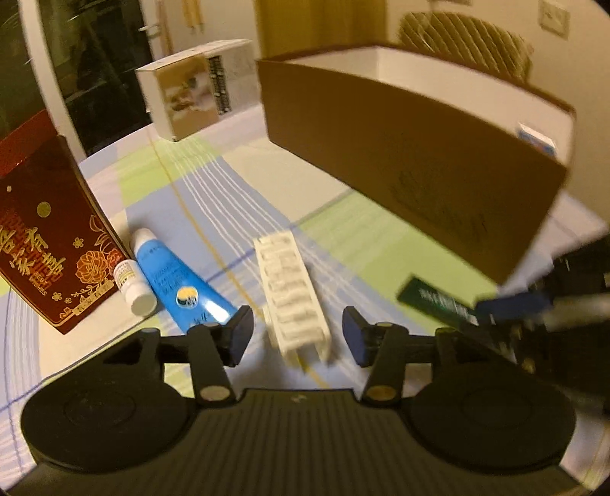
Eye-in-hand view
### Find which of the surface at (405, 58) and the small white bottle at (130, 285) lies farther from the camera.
I'd go with the surface at (405, 58).

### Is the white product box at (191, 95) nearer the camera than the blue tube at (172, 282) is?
no

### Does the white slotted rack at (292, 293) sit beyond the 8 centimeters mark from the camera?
yes

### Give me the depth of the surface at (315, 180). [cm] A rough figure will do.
It's roughly 31 centimeters from the lens.

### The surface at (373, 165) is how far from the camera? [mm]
249 millimeters.

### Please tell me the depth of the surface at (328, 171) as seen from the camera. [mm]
Somewhere near 313 millimeters.

